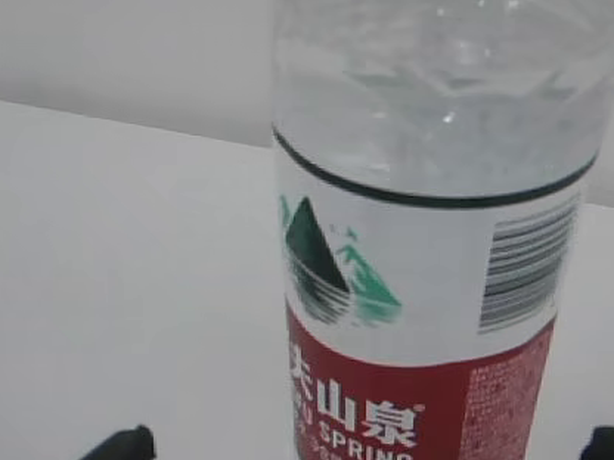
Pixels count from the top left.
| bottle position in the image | (425,272) |
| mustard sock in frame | no |
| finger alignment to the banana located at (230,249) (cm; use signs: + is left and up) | not in this picture |
